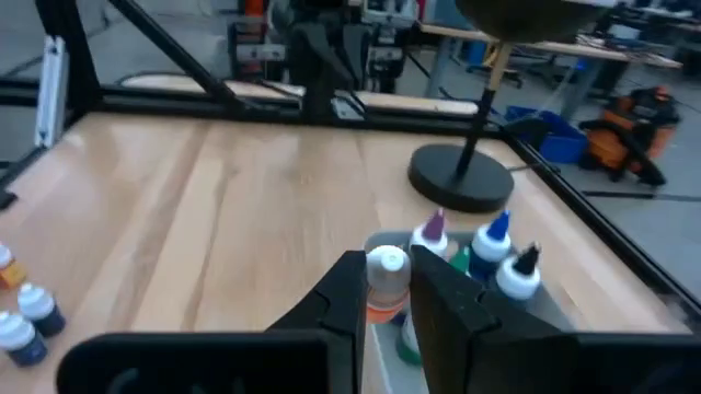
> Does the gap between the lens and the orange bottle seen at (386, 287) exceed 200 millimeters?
no
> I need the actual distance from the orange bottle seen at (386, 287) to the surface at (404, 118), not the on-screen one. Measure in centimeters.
about 59.0 centimeters
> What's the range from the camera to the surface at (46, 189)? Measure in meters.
about 0.392 meters
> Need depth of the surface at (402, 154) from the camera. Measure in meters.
about 0.577 meters
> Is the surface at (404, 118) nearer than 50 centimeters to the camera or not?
no
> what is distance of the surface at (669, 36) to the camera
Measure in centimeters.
about 368.1 centimeters
